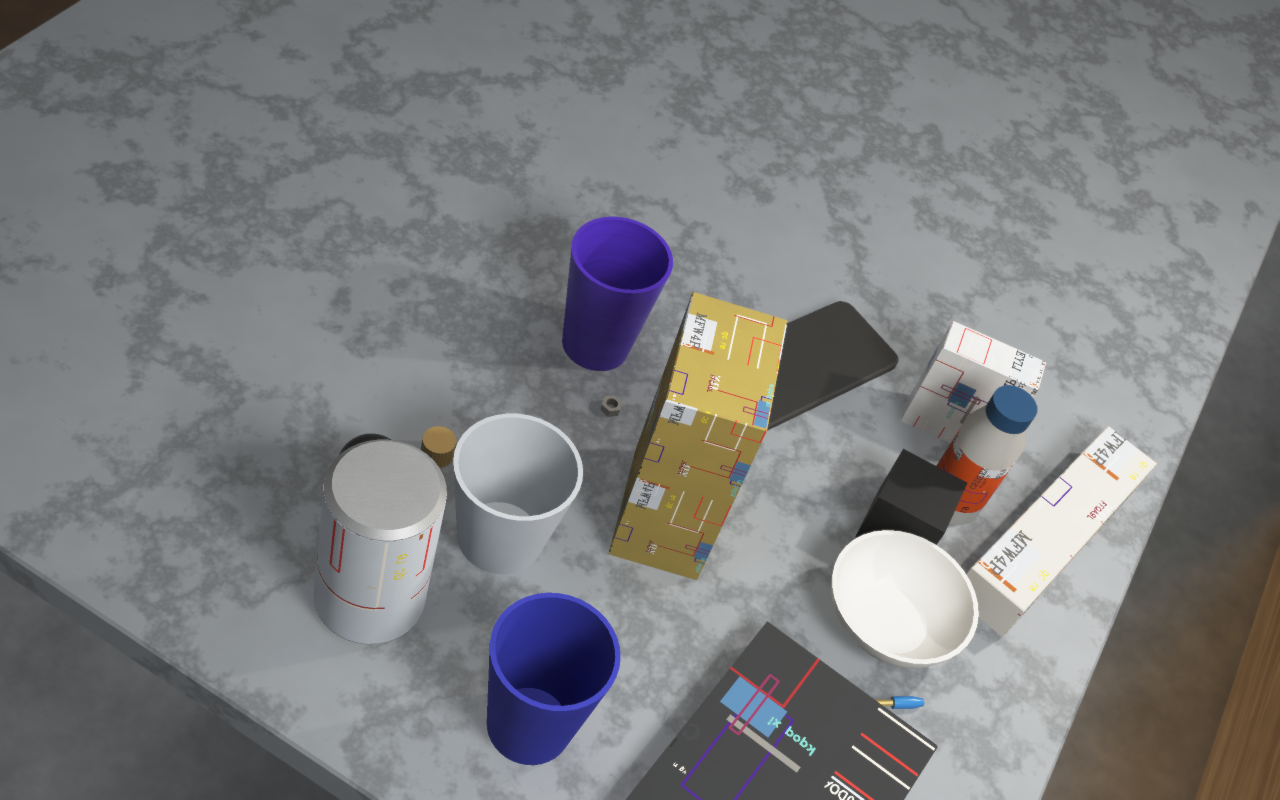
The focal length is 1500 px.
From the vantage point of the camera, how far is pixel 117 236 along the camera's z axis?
103.5 cm

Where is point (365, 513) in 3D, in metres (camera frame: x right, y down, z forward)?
(-0.146, 0.060, 0.798)

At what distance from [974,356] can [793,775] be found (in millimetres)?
321

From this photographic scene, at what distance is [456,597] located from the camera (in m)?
0.92

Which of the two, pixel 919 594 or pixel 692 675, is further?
pixel 919 594

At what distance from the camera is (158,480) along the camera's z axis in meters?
0.92

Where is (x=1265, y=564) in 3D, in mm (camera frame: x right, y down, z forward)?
(875, 230, 2103)

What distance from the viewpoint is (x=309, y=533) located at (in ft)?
3.03

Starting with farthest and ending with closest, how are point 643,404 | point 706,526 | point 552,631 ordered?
point 643,404 > point 706,526 > point 552,631

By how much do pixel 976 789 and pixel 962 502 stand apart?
0.20m

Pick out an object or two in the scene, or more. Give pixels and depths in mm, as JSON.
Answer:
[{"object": "block", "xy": [914, 499], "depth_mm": 981}, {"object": "cap", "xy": [439, 445], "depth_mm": 965}]

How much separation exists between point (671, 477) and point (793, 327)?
0.26 metres

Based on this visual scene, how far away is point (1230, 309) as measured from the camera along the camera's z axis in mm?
1240

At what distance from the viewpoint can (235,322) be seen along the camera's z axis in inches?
39.81

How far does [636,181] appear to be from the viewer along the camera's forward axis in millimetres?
1181

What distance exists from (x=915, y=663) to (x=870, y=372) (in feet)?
0.83

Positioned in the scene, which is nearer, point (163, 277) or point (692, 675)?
point (692, 675)

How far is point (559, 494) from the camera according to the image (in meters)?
0.93
